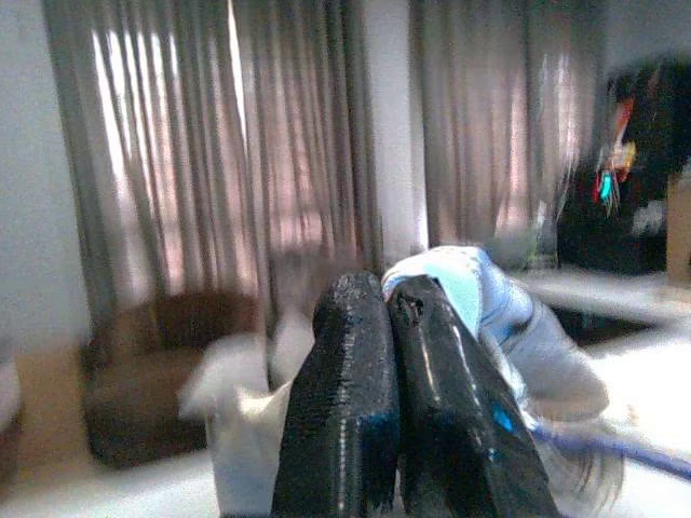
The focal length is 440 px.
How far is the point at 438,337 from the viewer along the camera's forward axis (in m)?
0.069

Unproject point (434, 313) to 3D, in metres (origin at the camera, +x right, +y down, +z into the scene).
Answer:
(0.015, 0.009, 0.074)

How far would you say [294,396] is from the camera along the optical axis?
0.066 m

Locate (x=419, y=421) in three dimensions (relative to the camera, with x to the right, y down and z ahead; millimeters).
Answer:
(10, 23, 60)

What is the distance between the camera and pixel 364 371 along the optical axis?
0.207 ft

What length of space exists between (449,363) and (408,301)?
0.017 metres

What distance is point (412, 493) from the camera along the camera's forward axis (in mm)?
63

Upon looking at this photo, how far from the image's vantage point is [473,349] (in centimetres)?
6.9

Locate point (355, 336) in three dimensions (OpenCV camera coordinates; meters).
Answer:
(0.001, 0.012, 0.069)

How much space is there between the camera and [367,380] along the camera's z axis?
0.204ft

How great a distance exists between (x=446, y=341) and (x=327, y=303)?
0.023 metres

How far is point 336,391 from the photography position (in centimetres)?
6.1

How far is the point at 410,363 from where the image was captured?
0.219 feet

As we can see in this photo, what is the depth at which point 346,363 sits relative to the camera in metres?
0.064

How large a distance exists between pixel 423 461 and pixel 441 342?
0.057ft
